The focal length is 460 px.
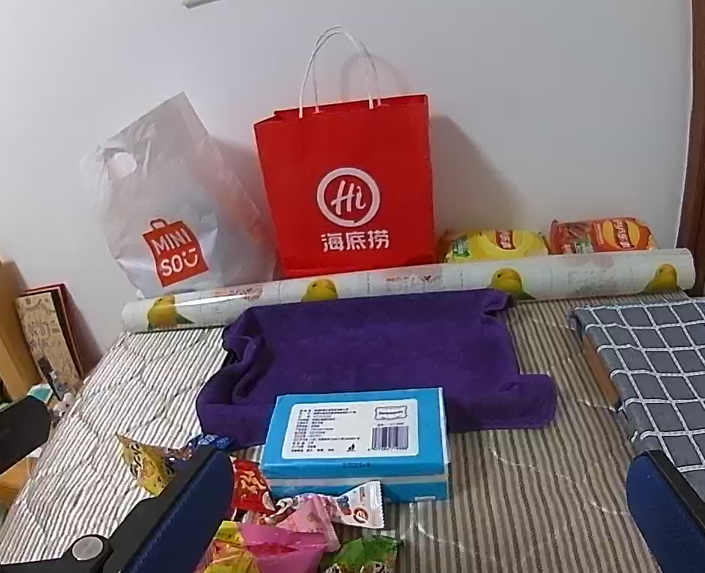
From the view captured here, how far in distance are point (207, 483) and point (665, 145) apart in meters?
0.834

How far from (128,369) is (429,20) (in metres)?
0.673

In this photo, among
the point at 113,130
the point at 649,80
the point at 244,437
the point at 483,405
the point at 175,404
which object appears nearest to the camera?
the point at 483,405

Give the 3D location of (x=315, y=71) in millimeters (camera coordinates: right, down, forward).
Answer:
(-66, -331, 666)

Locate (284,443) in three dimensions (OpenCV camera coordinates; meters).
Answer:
(-0.061, 0.132, 0.380)

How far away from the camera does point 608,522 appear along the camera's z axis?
305 millimetres

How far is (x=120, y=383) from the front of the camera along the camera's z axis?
0.590m

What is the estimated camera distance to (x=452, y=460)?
1.333 feet

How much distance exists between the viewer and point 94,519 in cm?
38.7

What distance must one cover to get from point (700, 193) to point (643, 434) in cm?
54.0

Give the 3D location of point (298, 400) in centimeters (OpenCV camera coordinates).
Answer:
(-5.2, 10.5, 42.5)

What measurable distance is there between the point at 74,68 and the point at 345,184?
0.587 metres

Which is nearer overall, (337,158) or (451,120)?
(337,158)

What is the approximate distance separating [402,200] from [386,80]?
207 millimetres

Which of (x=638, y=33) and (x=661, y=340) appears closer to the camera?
(x=661, y=340)

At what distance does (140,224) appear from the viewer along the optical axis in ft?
2.089

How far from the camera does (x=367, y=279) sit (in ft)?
2.039

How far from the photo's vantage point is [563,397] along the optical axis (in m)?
0.450

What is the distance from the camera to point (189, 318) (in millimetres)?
660

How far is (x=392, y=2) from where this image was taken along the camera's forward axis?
0.603 meters

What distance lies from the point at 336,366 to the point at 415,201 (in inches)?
9.49

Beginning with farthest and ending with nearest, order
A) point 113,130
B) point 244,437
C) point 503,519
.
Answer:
point 113,130 → point 244,437 → point 503,519

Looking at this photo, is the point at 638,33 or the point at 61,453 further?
the point at 638,33
